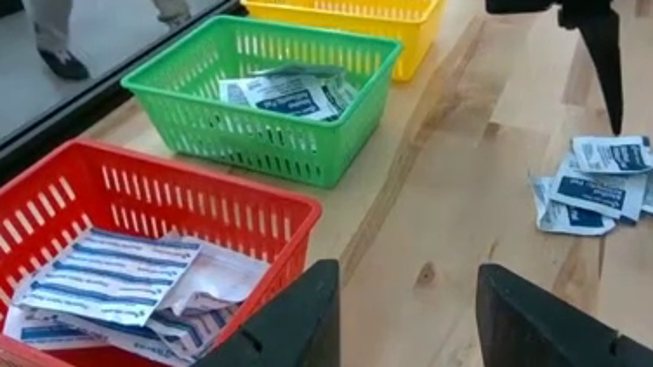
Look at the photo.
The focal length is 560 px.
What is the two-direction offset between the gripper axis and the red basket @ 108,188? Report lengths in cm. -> left 14.8, then down 4.9
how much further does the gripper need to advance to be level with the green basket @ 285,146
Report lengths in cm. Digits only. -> 22.3
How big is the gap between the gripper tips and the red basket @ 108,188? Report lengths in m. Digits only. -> 0.244
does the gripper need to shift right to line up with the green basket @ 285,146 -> No
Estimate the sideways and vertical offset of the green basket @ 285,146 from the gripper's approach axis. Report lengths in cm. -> left 5.6, then down 3.5
